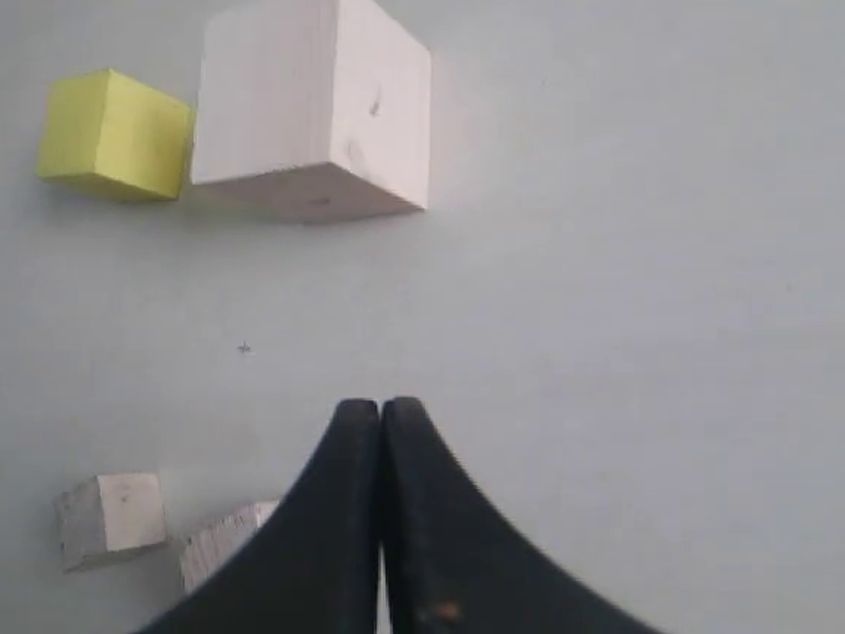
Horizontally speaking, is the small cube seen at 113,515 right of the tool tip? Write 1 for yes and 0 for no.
0
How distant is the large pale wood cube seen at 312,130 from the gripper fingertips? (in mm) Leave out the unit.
196
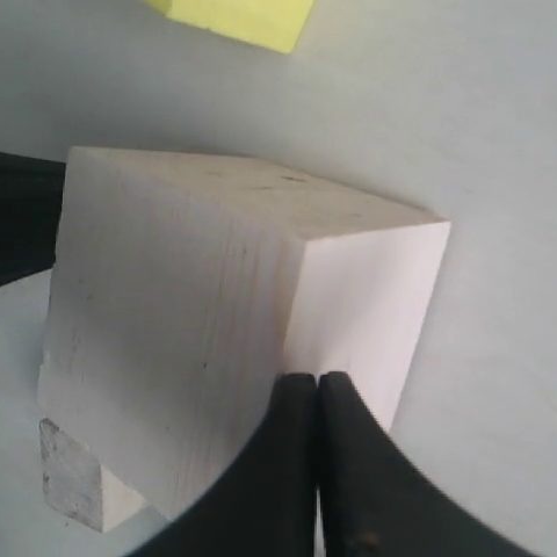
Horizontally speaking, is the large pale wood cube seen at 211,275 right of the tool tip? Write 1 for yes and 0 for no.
0
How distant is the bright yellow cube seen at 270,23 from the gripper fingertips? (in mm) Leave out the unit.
128
